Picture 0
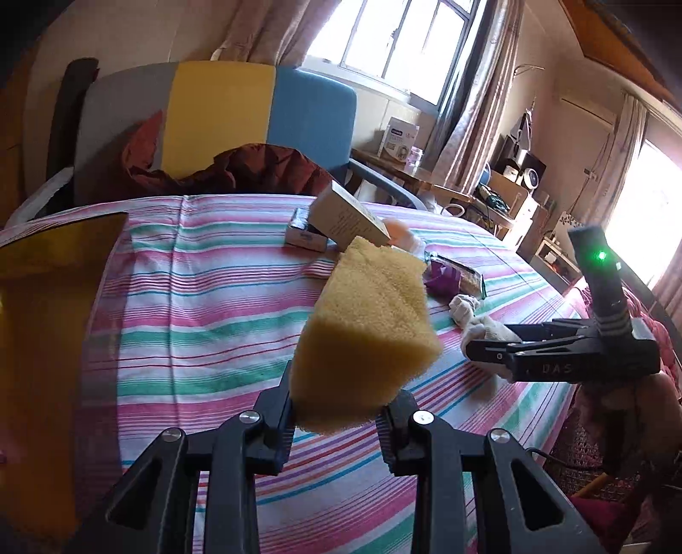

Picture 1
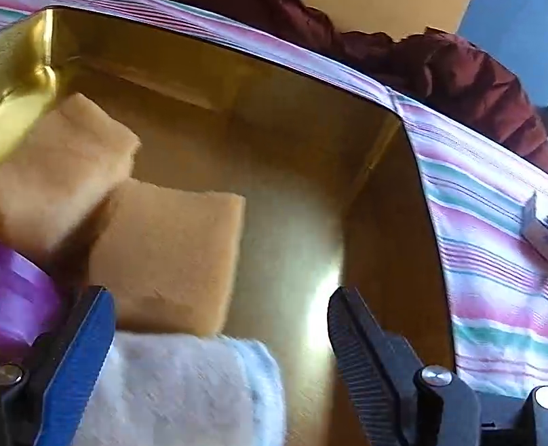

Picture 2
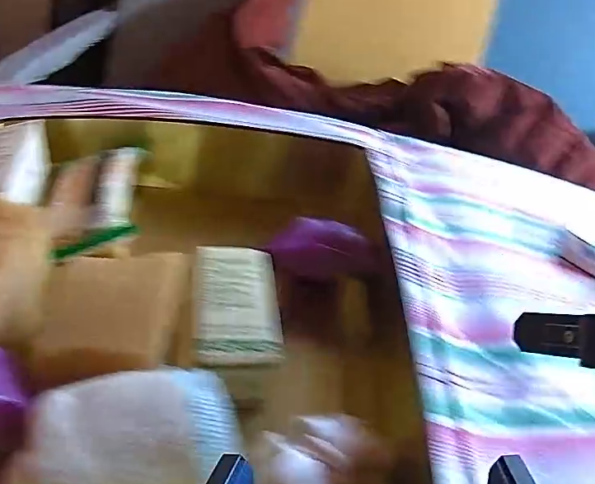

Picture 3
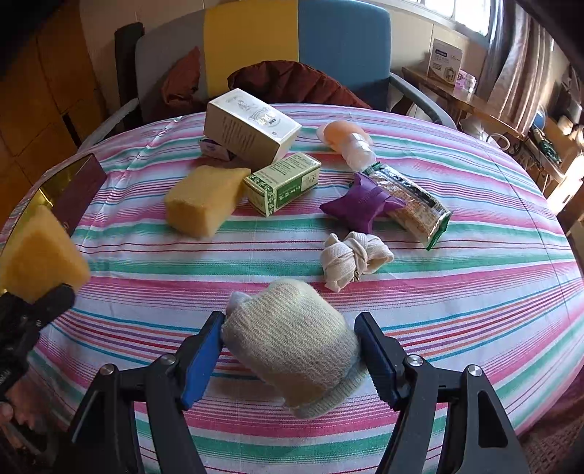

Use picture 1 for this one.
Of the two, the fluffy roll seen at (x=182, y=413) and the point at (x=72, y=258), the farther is the point at (x=72, y=258).
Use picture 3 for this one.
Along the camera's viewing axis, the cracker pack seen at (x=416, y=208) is 18.2cm out.
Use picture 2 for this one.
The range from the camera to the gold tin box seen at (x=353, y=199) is 34.1cm.
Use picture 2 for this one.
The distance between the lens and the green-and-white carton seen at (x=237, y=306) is 20.9cm.
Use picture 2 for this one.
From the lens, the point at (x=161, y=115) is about 45.0cm away.
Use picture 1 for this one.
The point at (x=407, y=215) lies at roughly 23.0cm from the camera.
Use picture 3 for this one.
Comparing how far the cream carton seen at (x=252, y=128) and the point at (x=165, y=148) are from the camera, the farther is the point at (x=165, y=148).
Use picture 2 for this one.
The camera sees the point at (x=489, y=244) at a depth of 37.0cm.
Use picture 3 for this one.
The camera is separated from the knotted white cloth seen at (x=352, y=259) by 15.2cm.
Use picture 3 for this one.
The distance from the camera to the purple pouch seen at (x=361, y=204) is 17.6cm.
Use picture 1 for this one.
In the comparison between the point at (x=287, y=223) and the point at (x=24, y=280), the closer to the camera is the point at (x=24, y=280).
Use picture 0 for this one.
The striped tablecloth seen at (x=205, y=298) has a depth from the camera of 21.3cm.
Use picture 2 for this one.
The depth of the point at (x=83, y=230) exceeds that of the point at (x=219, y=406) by 9.0cm.
